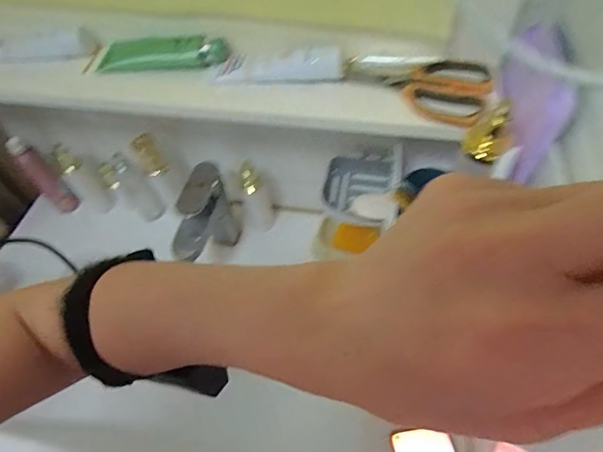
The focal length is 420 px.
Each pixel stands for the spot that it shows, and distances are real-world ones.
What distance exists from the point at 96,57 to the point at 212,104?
179 mm

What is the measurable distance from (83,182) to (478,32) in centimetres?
64.5

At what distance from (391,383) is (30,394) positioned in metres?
0.240

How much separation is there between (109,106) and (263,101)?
0.183 metres

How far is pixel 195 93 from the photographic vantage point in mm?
477

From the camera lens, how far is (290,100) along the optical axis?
45.9 centimetres

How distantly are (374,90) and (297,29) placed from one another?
106 millimetres

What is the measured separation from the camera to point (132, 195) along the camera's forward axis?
0.772m

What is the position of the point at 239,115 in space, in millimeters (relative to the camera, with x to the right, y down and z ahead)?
(-68, -122, 465)

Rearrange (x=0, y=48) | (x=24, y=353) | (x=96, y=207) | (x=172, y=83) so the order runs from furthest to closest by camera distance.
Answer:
(x=96, y=207) > (x=0, y=48) > (x=172, y=83) > (x=24, y=353)

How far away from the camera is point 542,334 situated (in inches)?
3.31

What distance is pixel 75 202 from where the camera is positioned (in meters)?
0.776

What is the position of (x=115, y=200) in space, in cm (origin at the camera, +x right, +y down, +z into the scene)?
(-34.5, -4.7, 78.3)

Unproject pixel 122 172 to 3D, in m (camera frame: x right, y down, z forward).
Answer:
(-0.301, -0.089, 0.710)

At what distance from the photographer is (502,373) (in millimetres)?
89

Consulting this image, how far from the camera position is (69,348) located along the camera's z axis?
25.3 cm

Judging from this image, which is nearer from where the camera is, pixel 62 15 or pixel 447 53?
pixel 447 53

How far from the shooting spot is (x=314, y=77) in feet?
1.564

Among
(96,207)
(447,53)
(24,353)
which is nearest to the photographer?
(24,353)

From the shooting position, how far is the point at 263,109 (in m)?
0.456
